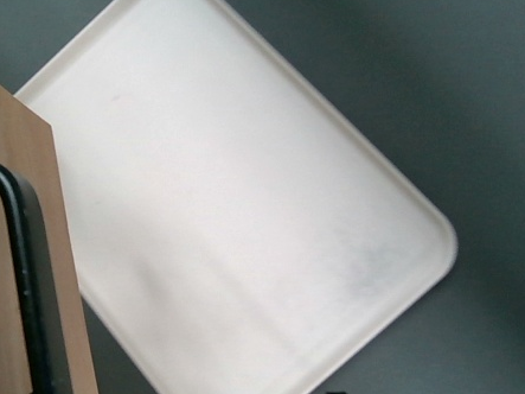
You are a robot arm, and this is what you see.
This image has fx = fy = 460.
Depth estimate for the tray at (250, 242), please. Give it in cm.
Its depth is about 39.3 cm.
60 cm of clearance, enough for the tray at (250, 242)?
Yes.
